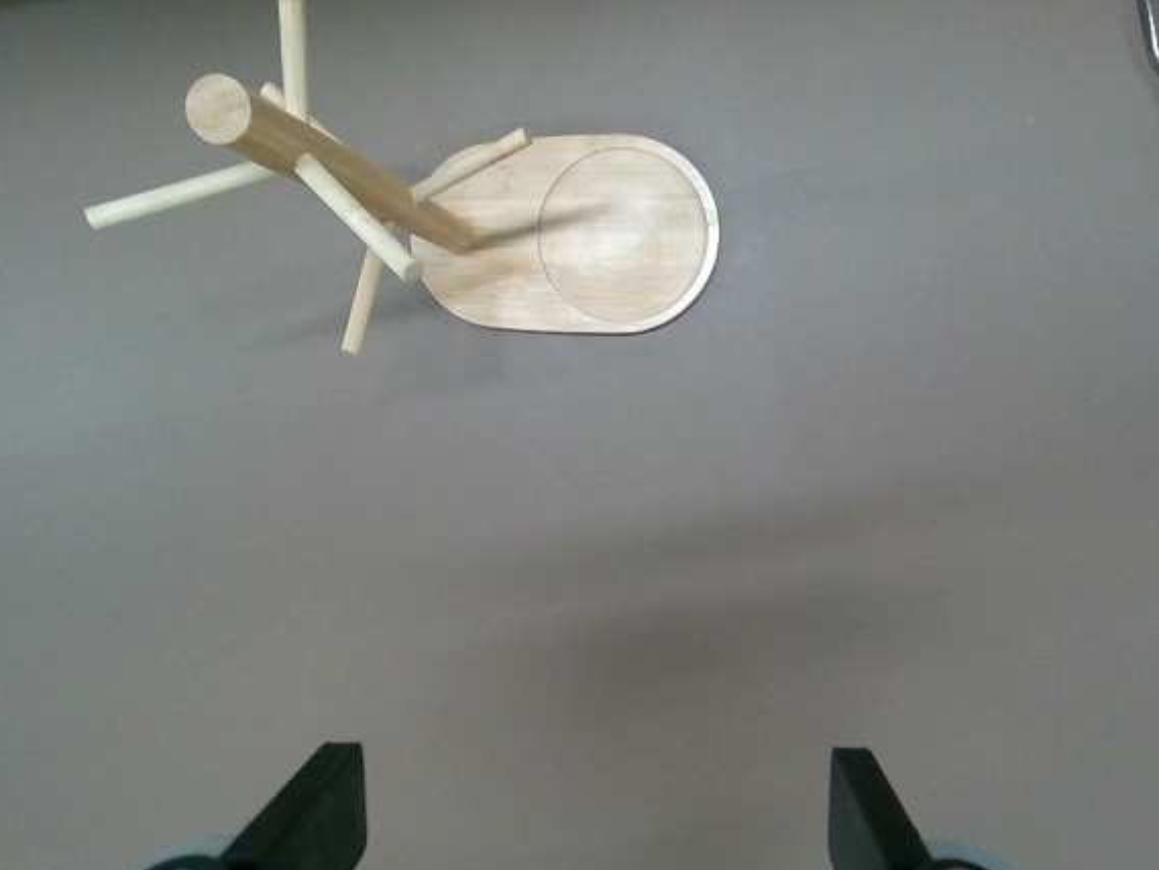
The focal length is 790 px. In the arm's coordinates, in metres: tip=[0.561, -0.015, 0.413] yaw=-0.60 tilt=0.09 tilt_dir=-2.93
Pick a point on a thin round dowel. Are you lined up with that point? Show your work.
Thin round dowel: pixel (310, 170)
Where the gripper would land: (672, 461)
Gap right in the image ~ -0.135 m
Gap up in the image ~ 0.157 m
Image right, in the arm's axes = (cos(yaw), sin(yaw)) = (cos(-0.60), sin(-0.60)) = (0.825, -0.565)
Image up, in the arm's axes = (-sin(yaw), cos(yaw)) = (0.565, 0.825)
Move = gap right * image right + gap up * image up = -0.135 * (0.825, -0.565) + 0.157 * (0.565, 0.825) = (-0.023, 0.206) m
Goal = tip + move = (0.561, -0.015) + (-0.023, 0.206) = (0.538, 0.191) m
Distance to move = sqrt((-0.023)**2 + 0.206**2) = 0.207 m
Lined up (within 0.02 m)? 0.207 >= 0.02, so no
